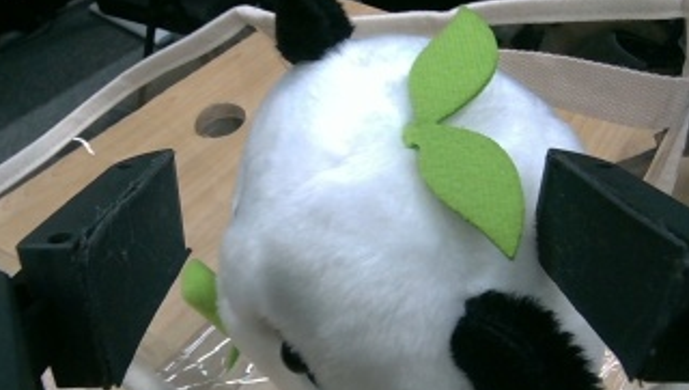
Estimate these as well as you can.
Measure how much further back the point at column 188, row 382 is relative to the point at column 392, row 74.
A) 4.8 cm
B) 16.5 cm
C) 8.9 cm
D) 2.6 cm
B) 16.5 cm
Estimate, in the real 3D scene, the distance from the point at column 638, row 347 to the point at column 614, row 255.
1.5 cm
For this photo, is the point at column 638, row 347 or the point at column 616, row 31 closer to the camera?
A) the point at column 638, row 347
B) the point at column 616, row 31
A) the point at column 638, row 347
I need the actual distance from the point at column 76, row 14 to the point at column 188, row 382, not the on-screen one.
A) 218.7 cm
B) 132.9 cm
C) 359.9 cm
A) 218.7 cm
does the camera sit more than 5.1 cm from the point at column 349, row 373
A) No
B) Yes
B) Yes
